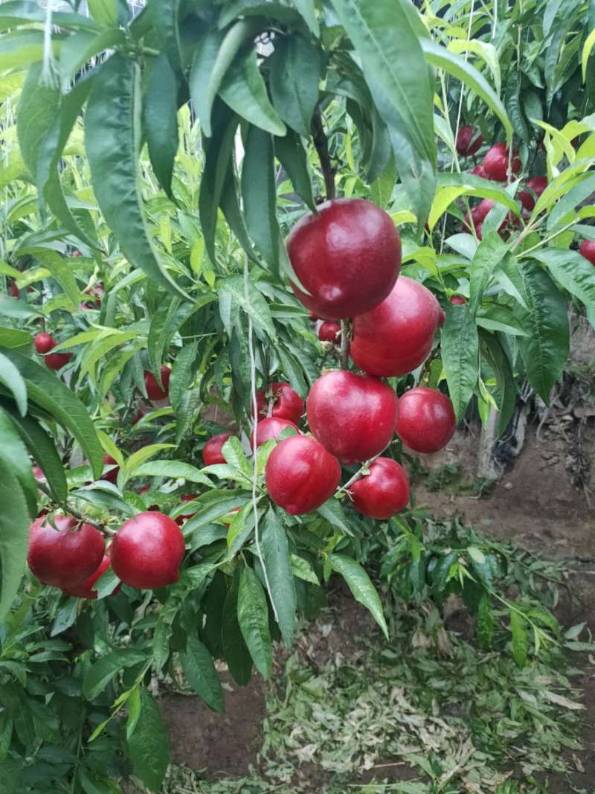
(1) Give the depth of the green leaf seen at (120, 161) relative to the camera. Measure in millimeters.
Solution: 446
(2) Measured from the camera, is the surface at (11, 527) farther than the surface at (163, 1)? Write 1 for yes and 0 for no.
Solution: 1
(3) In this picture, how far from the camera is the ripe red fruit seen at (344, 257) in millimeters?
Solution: 494
